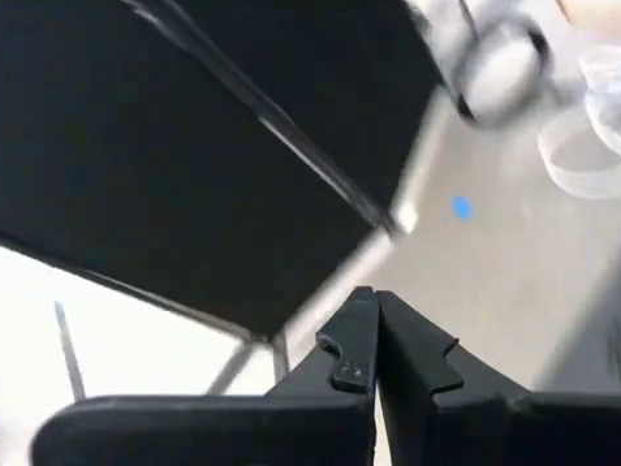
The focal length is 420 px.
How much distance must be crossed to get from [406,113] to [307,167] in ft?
1.298

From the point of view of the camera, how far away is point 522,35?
1297 mm

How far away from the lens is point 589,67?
1.138 meters

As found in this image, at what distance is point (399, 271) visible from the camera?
126.2 centimetres

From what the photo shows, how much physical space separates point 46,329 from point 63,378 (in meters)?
0.515

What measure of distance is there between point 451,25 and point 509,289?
92.8 cm

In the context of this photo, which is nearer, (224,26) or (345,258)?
(224,26)

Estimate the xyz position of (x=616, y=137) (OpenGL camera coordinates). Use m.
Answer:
(0.777, 0.244, -1.013)

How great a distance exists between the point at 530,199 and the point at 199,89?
0.868 meters

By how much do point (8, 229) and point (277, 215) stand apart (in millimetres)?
548

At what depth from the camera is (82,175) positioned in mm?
802

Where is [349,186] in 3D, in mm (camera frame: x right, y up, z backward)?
(107, 125, -1137)

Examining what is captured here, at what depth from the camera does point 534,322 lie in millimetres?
968

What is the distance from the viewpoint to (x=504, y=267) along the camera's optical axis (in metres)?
1.065

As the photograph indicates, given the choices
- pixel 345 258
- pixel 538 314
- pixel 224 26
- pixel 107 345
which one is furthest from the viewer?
pixel 107 345

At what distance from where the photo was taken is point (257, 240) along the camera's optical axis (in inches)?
43.27

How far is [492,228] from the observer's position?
1129 millimetres

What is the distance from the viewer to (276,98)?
90.2 cm

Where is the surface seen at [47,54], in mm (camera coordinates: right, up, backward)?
(-403, 276, -674)

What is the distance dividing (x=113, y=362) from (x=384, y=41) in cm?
186.2

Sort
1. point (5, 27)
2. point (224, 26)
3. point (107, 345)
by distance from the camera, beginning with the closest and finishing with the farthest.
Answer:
point (5, 27) < point (224, 26) < point (107, 345)

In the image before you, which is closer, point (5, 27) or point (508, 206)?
point (5, 27)

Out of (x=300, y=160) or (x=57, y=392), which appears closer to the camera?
(x=300, y=160)
